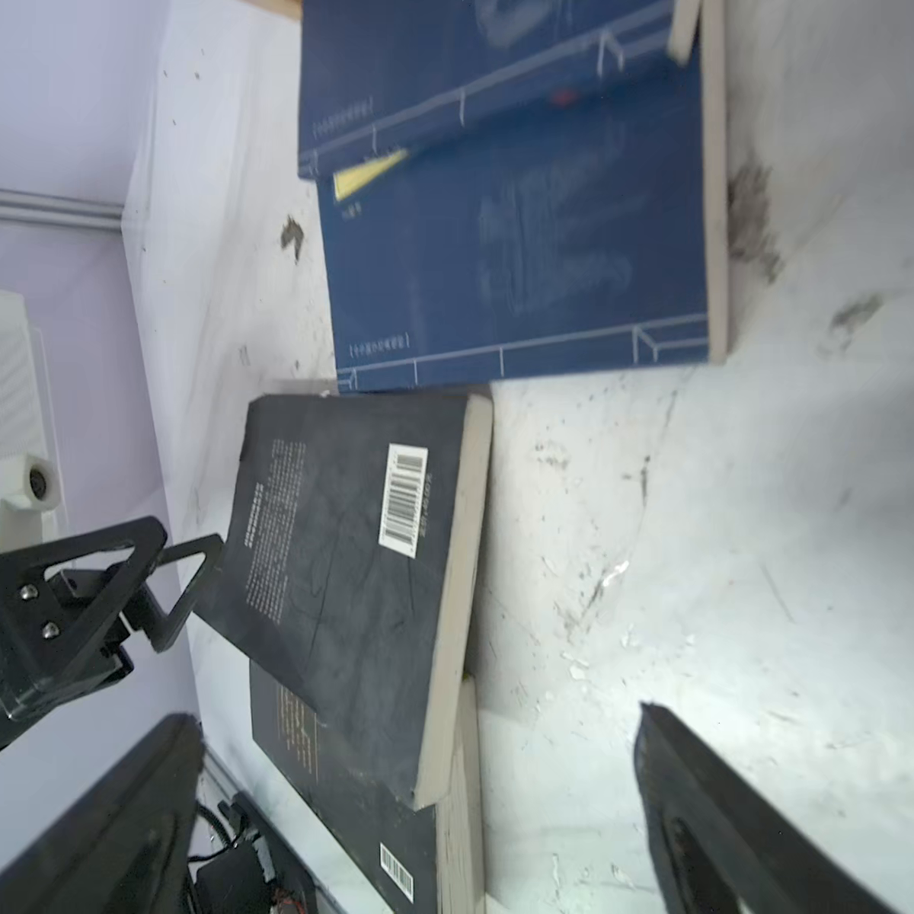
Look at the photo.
Prompt: With the camera looking straight north, which compass direction, east or west, leads from the black book located at (344, 601) toward the navy book located at (517, 252)?
Options: west | east
Response: east

Prompt: To make the black book located at (344, 601) bump the navy book located at (517, 252) by a sideways shove, should the shove go leftward or rightward, as the camera sees it?
Options: leftward | rightward
Response: rightward

